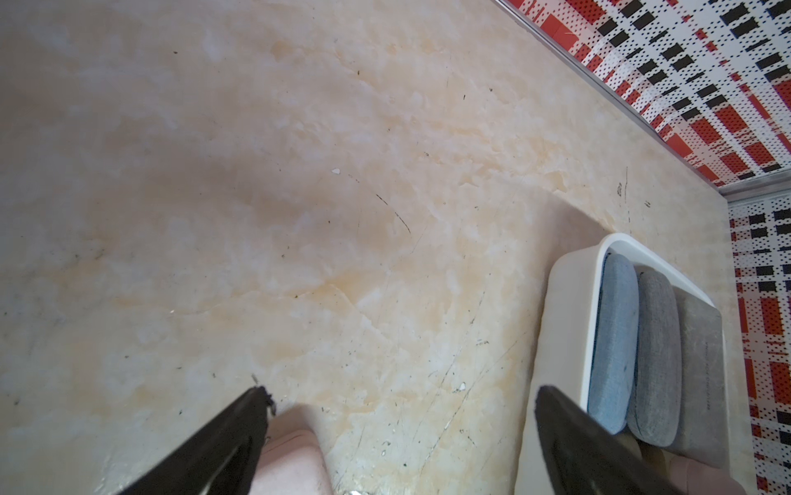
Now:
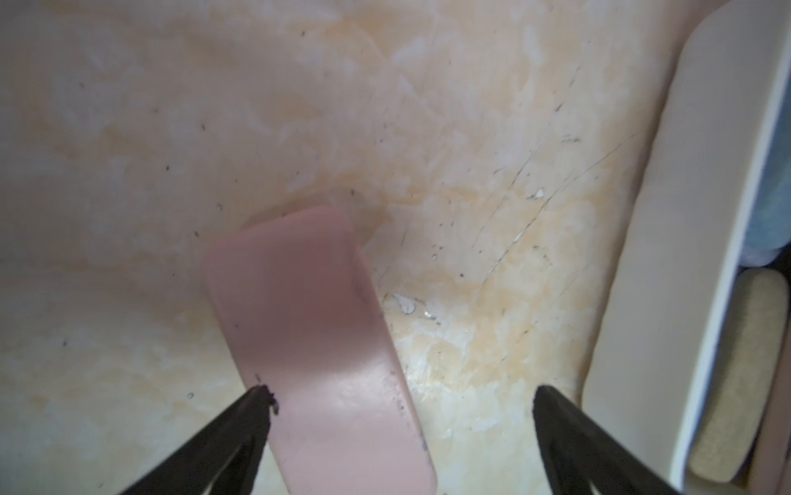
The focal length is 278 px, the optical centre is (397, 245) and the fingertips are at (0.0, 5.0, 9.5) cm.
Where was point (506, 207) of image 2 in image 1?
[438, 401]
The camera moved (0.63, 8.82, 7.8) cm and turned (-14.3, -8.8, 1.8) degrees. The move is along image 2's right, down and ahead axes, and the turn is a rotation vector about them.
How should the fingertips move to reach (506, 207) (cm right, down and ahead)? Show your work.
Match in image 1: (438, 401)
Lens distortion: small, but non-square pixels can throw off triangulation
Depth: about 18.4 cm
Right of the camera: about 7.2 cm
Down from the camera: about -2.3 cm
Offset = (right, down, depth) - fingertips = (7.2, -2.3, 18.4) - (0.0, 5.0, 9.5) = (7.2, -7.3, 8.9) cm
Between the fingers? no
